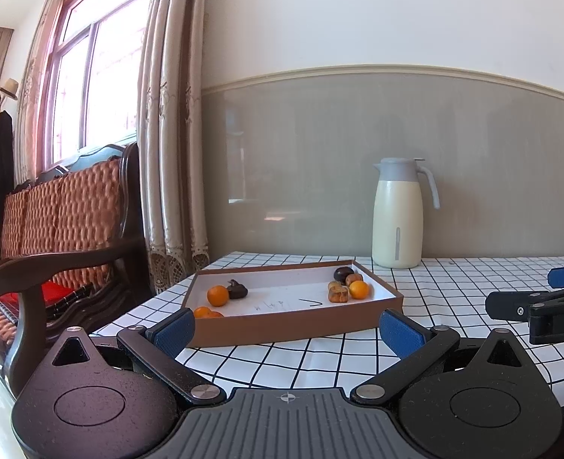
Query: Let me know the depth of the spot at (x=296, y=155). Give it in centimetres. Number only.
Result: 82.8
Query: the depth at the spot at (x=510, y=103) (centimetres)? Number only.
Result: 59.6
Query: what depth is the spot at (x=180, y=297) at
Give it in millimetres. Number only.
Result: 533
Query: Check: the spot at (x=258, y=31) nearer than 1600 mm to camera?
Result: yes
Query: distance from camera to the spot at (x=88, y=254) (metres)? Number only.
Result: 0.638
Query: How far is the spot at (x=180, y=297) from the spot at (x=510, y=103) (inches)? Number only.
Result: 42.0
